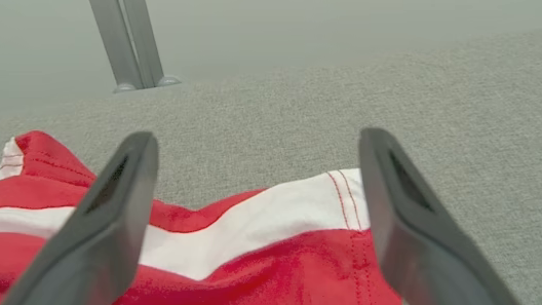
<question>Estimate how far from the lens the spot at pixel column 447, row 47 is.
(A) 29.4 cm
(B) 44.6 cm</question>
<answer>(B) 44.6 cm</answer>
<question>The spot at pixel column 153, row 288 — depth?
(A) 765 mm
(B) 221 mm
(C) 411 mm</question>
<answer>(B) 221 mm</answer>
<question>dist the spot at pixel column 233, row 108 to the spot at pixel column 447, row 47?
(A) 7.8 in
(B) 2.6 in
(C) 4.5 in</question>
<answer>(A) 7.8 in</answer>
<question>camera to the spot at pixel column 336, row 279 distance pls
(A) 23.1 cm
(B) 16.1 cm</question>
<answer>(A) 23.1 cm</answer>
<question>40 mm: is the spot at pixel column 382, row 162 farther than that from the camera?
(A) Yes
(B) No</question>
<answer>(A) Yes</answer>
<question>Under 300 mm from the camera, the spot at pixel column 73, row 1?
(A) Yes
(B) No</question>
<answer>(B) No</answer>
